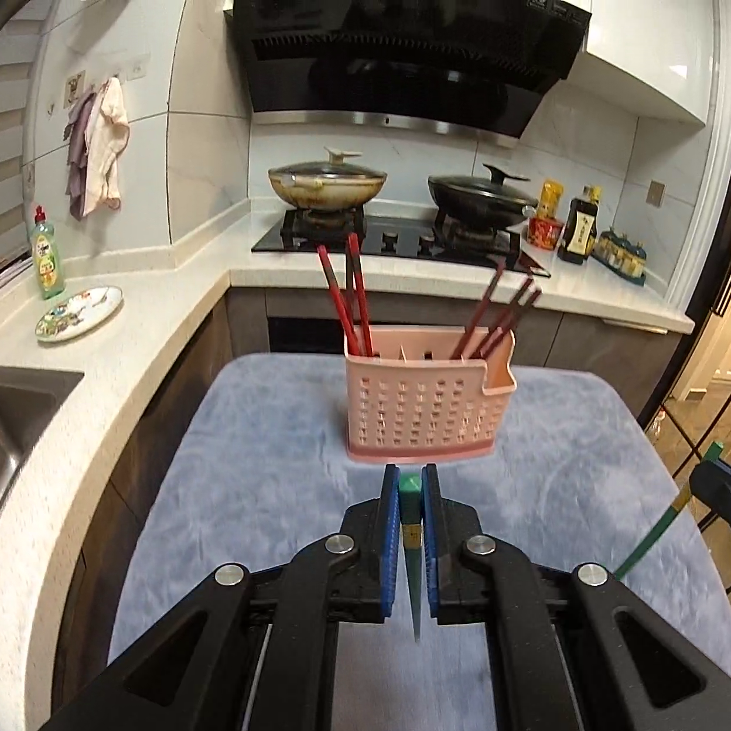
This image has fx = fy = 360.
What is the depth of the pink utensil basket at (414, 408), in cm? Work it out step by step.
Physical span ≈ 17.6 cm
Edge pixels: (348, 394), (511, 394)
Apparent span = 511 − 348 = 163 px
Depth = focal length × physical span ÷ apparent span = 360 × 17.6 ÷ 163 = 38.9 cm
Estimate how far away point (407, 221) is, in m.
1.129
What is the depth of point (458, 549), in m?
0.081
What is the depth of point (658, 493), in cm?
40.6
